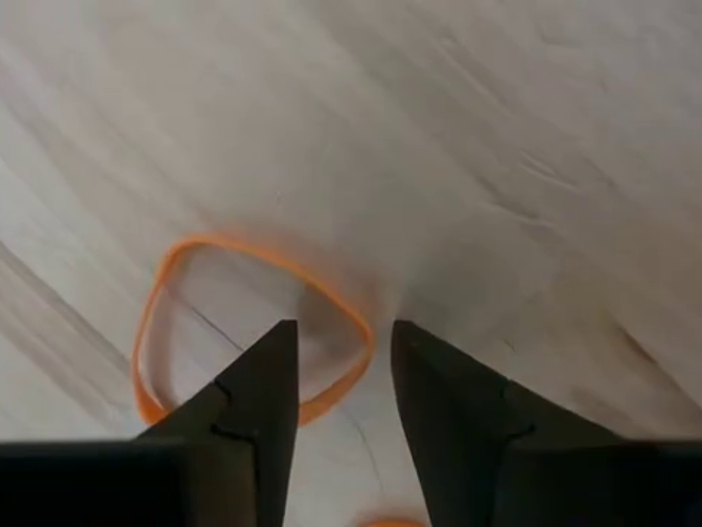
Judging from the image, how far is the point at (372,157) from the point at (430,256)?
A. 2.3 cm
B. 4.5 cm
A.
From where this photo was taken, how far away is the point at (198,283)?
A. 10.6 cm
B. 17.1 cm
A.
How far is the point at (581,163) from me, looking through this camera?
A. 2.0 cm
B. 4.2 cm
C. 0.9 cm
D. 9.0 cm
D.
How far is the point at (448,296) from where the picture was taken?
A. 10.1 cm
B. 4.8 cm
A.
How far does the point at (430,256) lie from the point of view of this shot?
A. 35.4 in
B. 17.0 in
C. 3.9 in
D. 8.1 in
C.
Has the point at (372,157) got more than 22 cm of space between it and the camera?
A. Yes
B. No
B.
